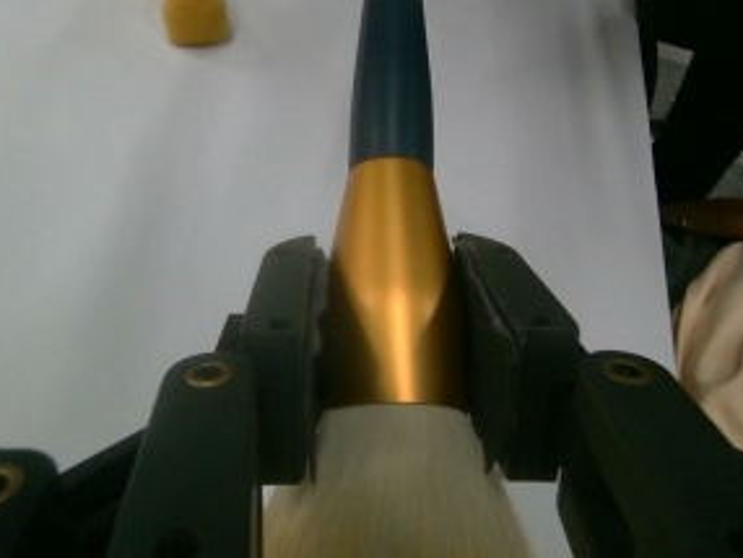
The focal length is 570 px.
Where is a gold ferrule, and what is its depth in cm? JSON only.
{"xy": [396, 356], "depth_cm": 7.8}
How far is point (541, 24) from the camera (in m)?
0.318
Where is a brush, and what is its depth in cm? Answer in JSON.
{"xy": [193, 3], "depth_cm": 24.3}
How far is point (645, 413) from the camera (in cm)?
6.1
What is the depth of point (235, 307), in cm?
19.1
